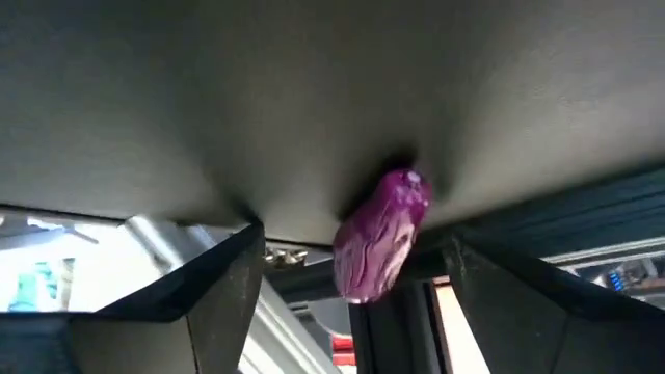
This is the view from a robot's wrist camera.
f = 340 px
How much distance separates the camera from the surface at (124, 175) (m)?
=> ~0.072 metres.
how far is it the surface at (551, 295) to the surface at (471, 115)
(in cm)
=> ~3.8 centimetres.
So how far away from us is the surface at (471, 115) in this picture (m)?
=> ~0.069 metres.
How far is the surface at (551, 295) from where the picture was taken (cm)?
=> ~6.3 centimetres.
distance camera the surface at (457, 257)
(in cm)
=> ~9.6 centimetres.
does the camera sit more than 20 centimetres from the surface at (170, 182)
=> No.
